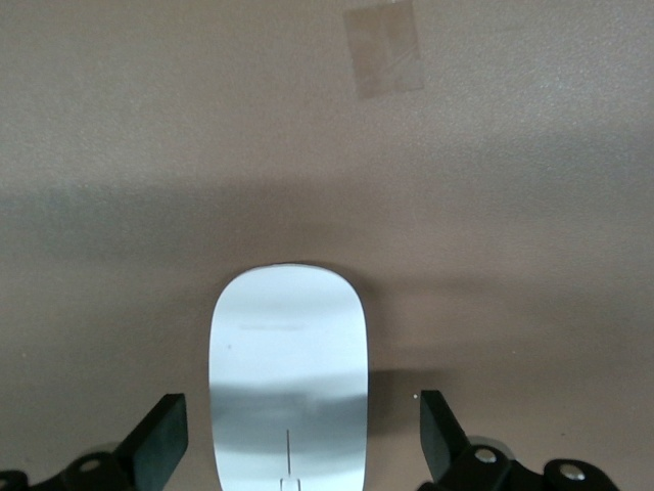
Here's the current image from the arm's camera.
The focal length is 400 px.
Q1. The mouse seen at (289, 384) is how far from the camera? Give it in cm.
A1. 14.4 cm

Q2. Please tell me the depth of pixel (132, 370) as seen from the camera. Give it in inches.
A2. 6.4 in

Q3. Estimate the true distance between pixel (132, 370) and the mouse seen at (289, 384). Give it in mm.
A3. 69 mm

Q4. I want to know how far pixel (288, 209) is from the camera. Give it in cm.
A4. 14.8 cm

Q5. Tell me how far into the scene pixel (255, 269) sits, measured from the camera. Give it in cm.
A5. 14.9 cm

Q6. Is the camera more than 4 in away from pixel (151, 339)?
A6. yes

